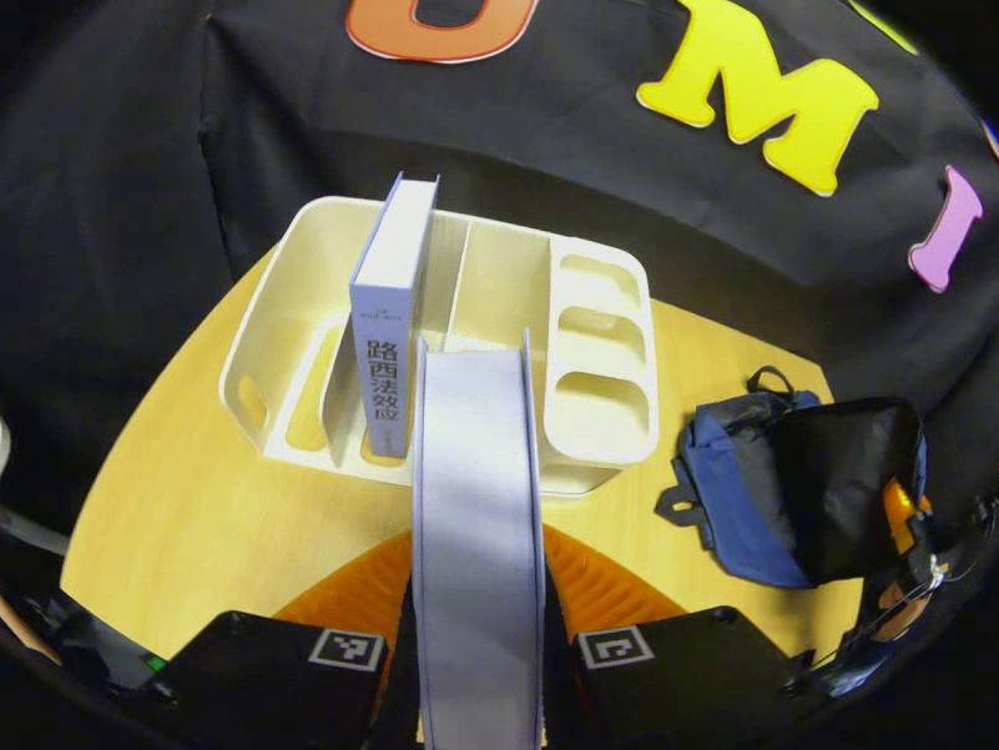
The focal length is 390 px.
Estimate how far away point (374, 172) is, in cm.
54.4
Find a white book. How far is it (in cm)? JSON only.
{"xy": [478, 535], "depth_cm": 10.7}
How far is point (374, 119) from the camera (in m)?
0.465
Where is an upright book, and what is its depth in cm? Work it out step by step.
Location: (394, 325)
Edges: (351, 312), (413, 319)
Size in pixels = √((413 - 351)² + (319 - 312)²) = 62 px
Actual size ≈ 3.6 cm
Depth = focal length · actual size / size in pixels = 390 · 3.6 / 62 = 22.6 cm
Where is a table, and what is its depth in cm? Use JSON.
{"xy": [217, 525], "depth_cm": 28.7}
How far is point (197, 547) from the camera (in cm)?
26.7
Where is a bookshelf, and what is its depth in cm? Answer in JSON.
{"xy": [279, 325], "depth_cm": 33.4}
